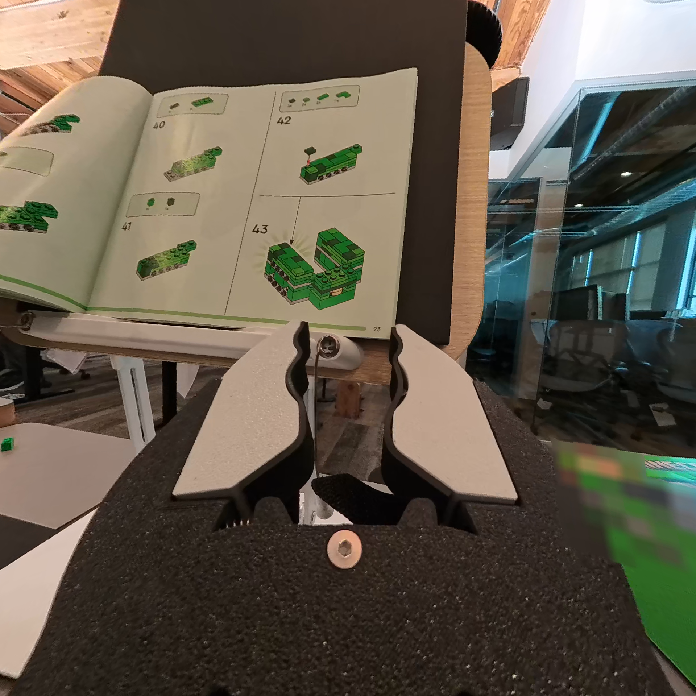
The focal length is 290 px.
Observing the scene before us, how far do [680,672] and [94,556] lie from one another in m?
0.29

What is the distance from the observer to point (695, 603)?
0.15m

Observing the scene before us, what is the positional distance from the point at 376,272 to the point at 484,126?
0.371ft

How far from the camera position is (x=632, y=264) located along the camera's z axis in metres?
4.20

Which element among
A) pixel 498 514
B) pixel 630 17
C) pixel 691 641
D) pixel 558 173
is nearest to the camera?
pixel 498 514

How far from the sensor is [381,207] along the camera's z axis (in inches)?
6.63

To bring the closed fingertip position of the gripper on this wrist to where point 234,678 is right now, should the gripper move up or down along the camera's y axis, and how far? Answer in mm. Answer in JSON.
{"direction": "down", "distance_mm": 52}

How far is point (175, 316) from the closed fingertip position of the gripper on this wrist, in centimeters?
10.4

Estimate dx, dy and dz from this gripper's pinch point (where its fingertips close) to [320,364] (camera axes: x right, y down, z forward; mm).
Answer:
(-14, 18, 4)

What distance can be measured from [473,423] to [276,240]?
148 millimetres

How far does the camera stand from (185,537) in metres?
0.05

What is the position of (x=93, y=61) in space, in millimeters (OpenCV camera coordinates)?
(-2683, -3023, 3081)

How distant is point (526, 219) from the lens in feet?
11.21

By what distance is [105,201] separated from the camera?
7.45 inches

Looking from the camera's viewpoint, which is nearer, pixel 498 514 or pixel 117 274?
pixel 498 514

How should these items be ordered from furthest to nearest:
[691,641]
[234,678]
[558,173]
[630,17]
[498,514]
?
[558,173] → [630,17] → [691,641] → [498,514] → [234,678]

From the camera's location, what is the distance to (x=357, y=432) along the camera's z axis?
83.47 inches

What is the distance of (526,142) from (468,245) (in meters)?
3.45

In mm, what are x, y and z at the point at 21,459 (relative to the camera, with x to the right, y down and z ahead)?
(-363, 124, 325)

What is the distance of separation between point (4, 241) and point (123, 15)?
0.817 feet

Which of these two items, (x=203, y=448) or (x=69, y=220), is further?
(x=69, y=220)

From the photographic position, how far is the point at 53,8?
2.58 m

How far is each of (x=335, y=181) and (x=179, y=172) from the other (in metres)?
0.11

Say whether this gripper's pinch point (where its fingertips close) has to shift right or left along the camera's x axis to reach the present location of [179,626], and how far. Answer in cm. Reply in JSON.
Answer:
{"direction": "left", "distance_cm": 2.4}

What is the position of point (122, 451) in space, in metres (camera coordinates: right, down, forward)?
(-0.274, 0.126, 0.355)

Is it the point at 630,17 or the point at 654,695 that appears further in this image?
the point at 630,17

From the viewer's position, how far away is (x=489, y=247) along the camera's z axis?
3582mm
